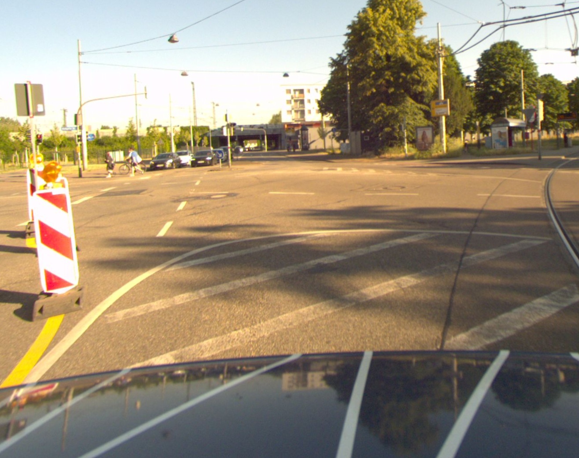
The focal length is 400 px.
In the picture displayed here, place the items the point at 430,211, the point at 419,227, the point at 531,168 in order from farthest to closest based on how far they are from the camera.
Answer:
1. the point at 531,168
2. the point at 430,211
3. the point at 419,227

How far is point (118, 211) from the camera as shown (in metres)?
12.4

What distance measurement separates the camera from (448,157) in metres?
28.3

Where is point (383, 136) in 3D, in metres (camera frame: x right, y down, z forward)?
(8.71, -8.29, 35.38)

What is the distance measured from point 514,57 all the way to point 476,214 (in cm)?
4508

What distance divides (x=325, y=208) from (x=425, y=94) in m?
29.9

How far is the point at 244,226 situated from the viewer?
28.6 feet

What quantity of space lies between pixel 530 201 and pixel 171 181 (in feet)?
51.9

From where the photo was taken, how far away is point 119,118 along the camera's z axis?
52743mm

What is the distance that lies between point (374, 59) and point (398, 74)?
10.7ft

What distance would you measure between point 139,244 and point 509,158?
2207cm

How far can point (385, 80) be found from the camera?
105 ft

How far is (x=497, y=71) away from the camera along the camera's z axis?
41.6 meters

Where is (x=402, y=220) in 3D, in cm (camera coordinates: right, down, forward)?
(229, -13, 789)

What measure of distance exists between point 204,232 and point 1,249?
3617mm

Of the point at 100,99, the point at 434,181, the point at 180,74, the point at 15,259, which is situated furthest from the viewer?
the point at 180,74

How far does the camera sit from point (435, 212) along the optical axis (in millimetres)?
8333

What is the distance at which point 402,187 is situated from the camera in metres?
12.7

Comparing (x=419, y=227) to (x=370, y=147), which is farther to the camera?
(x=370, y=147)

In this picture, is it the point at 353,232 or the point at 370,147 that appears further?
the point at 370,147

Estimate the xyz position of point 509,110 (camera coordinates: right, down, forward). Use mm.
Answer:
(26870, -13885, 43467)

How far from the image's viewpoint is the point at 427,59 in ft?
104
